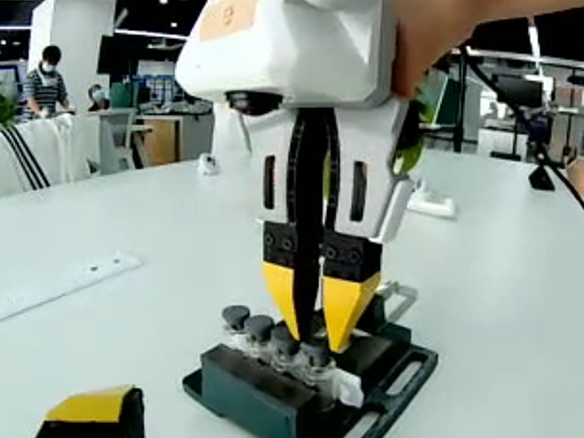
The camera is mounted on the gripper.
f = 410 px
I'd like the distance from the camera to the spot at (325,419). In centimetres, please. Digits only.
21.4
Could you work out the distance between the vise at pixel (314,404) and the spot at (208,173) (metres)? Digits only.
0.925
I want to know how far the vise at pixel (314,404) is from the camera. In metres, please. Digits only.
0.205
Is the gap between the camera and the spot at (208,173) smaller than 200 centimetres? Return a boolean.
true
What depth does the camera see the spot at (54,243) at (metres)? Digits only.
0.554
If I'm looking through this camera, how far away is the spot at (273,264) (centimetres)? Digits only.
21.5
